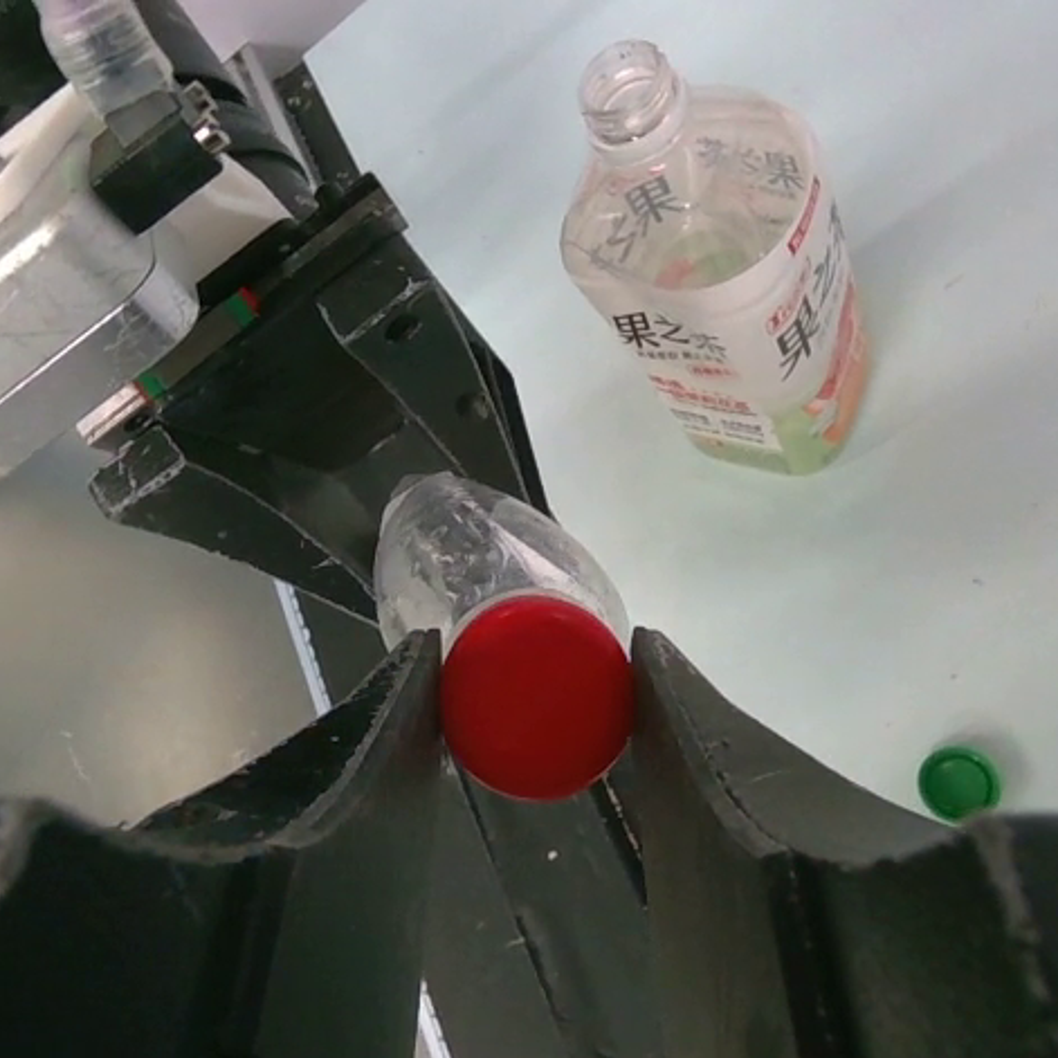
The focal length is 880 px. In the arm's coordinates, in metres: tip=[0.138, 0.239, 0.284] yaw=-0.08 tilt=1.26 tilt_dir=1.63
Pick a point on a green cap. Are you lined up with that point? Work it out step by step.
Green cap: pixel (955, 776)
Spot straight below the gripper: (537, 643)
Gap right in the picture ≈ 0.060 m
Gap up in the picture ≈ -0.005 m
Picture right, in the arm's axes = (cos(yaw), sin(yaw)) = (cos(-0.08), sin(-0.08)) = (0.997, -0.080)
Picture up, in the arm's axes = (-sin(yaw), cos(yaw)) = (0.080, 0.997)
Move = gap right × picture right + gap up × picture up = 0.060 × (0.997, -0.080) + (-0.005) × (0.080, 0.997) = (0.059, -0.010) m
New position = tip + move = (0.138, 0.239) + (0.059, -0.010) = (0.197, 0.229) m
Distance to move = √(0.059² + (-0.010)²) = 0.060 m
Lined up (within 0.02 m)? 0.060 ≥ 0.02, so no
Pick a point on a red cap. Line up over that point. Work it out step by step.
Red cap: pixel (537, 683)
Spot straight below the gripper: (537, 643)
Gap right in the picture ≈ 0.005 m
Gap up in the picture ≈ -0.010 m
Picture right, in the arm's axes = (cos(yaw), sin(yaw)) = (cos(-0.08), sin(-0.08)) = (0.997, -0.080)
Picture up, in the arm's axes = (-sin(yaw), cos(yaw)) = (0.080, 0.997)
Move = gap right × picture right + gap up × picture up = 0.005 × (0.997, -0.080) + (-0.010) × (0.080, 0.997) = (0.004, -0.010) m
New position = tip + move = (0.138, 0.239) + (0.004, -0.010) = (0.142, 0.229) m
Distance to move = √(0.004² + (-0.010)²) = 0.011 m
Lined up before the move (within 0.02 m)? 0.011 < 0.02, so yes
